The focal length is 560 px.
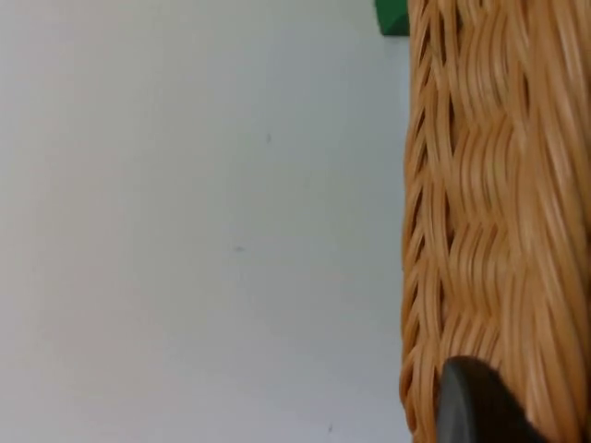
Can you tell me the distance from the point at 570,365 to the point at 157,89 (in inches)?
11.38

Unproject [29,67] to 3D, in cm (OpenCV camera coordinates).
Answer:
(-14.9, -9.1, 31.6)

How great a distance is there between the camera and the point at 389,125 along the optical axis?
1.286 feet

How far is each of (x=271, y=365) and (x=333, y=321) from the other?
0.05 meters

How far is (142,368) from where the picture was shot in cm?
30.1

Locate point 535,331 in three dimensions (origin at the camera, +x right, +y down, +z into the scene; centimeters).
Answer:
(4.5, 1.9, 10.8)

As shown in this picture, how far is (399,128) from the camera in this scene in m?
0.39

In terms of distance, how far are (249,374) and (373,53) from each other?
23.4cm

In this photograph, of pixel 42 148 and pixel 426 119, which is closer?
pixel 426 119

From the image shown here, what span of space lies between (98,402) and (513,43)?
257 millimetres

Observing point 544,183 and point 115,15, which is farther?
point 115,15

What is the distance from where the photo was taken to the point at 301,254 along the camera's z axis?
34.8cm

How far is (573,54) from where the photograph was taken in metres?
0.11

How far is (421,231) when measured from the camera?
149 mm

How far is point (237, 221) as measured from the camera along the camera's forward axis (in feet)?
1.11

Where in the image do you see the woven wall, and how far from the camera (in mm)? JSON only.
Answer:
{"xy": [488, 185], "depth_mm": 130}

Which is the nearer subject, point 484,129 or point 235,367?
point 484,129

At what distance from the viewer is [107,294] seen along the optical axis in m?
0.30
